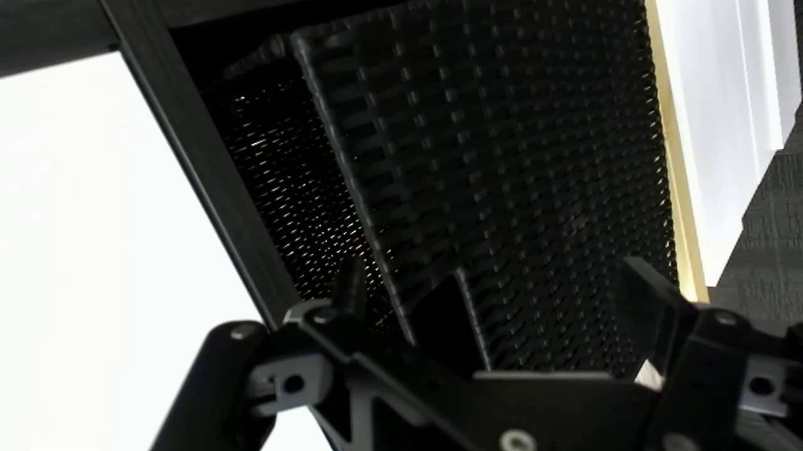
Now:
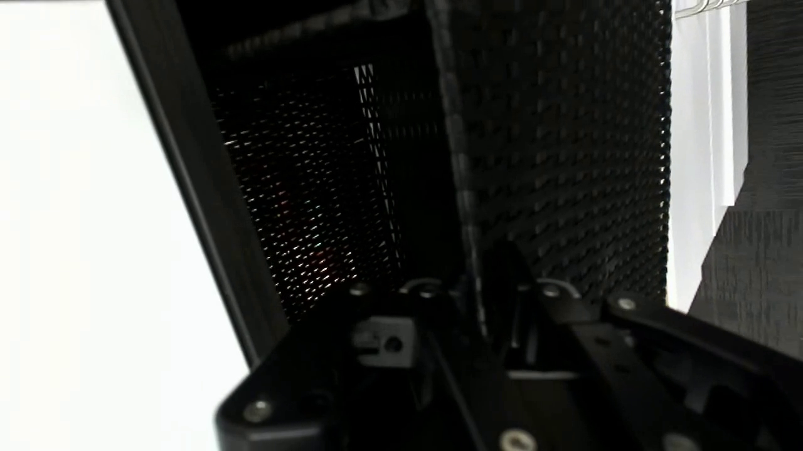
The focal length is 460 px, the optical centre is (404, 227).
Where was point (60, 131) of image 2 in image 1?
[101, 161]
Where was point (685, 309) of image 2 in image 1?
[721, 261]
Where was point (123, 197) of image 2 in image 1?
[154, 206]
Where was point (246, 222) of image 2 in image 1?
[255, 216]
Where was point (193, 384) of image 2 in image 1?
hidden
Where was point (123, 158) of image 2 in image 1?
[150, 176]
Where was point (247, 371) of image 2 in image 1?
hidden
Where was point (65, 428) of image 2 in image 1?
[133, 383]
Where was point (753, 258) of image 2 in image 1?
out of view
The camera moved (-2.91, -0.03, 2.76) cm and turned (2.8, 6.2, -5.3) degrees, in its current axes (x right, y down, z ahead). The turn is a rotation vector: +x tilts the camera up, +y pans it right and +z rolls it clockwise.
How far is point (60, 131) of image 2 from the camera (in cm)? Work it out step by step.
In image 1: (101, 161)
Lens distortion: small
Corrected for the turn = (101, 161) rotated by (-2.8, -6.2, 5.3) degrees = (34, 147)
Shift in x = 34 - 60 = -26 px
Pixels from centre = 34 - 404 = -370 px
Depth = (focal length · move right - pixels from centre · move ahead) / shift = (460 · (-2.91) - (-370) · 2.76) / (-26) = (-1338.6 - (-1021.2)) / (-26) = -317.4 / (-26) = 12.2 cm
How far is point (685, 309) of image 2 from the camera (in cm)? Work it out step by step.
In image 1: (721, 261)
Lens distortion: small
Corrected for the turn = (721, 261) rotated by (-2.8, -6.2, 5.3) degrees = (649, 306)
Shift in x = 649 - 685 = -36 px
Pixels from centre = 649 - 404 = 245 px
Depth = (focal length · move right - pixels from centre · move ahead) / shift = (460 · (-2.91) - 245 · 2.76) / (-36) = (-1338.6 - 676.2) / (-36) = -2014.8 / (-36) = 56.0 cm
